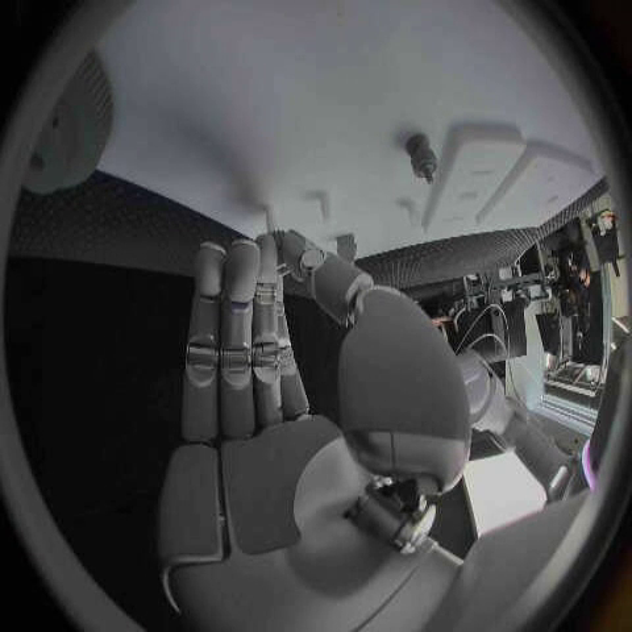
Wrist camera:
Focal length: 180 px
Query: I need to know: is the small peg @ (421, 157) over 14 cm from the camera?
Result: No
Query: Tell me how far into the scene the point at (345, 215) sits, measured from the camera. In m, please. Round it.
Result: Roughly 0.14 m
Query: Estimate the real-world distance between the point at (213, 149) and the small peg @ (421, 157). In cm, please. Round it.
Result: Roughly 10 cm
